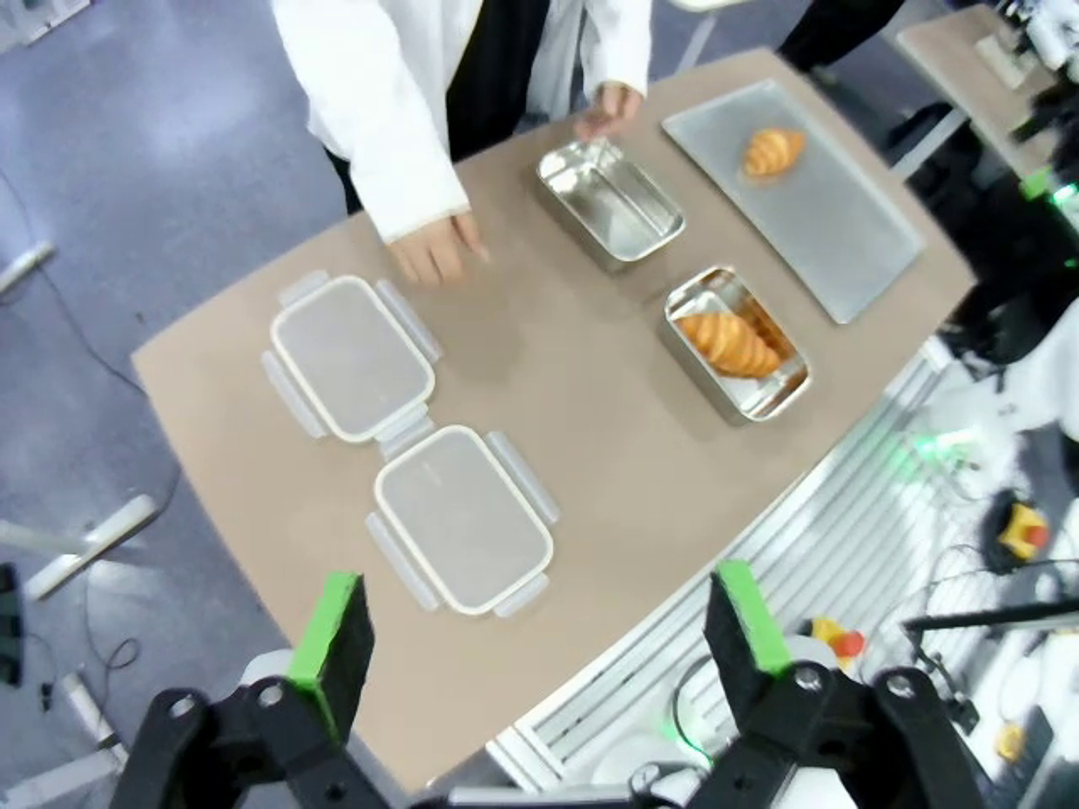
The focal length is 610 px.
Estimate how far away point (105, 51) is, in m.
1.77
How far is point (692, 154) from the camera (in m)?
0.84
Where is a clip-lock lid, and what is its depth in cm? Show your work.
Pixel: (343, 346)
Endpoints: (304, 390), (399, 324)
Span in pixels = sqrt((399 - 304)^2 + (390 - 324)^2) = 116 px
True span: about 13.3 cm
Distance from the camera = focal length * true span / span in pixels = 610 * 13.3 / 116 = 69.9 cm
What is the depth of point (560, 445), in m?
0.68
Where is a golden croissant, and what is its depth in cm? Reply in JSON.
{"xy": [720, 336], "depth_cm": 71.3}
